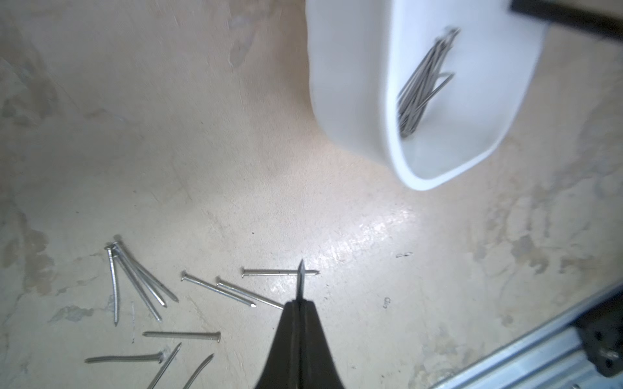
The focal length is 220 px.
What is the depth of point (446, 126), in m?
0.176
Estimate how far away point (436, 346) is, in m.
0.228
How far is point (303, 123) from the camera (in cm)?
18.8
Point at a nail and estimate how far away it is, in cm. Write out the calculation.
Position in the image: (187, 277)
Endpoints: (181, 275), (253, 307)
Apparent size = √((253 - 181)² + (307 - 275)²) = 79 px
Real size ≈ 7.3 cm
Distance from the camera = focal length · real size / apparent size = 220 · 7.3 / 79 = 20.3 cm
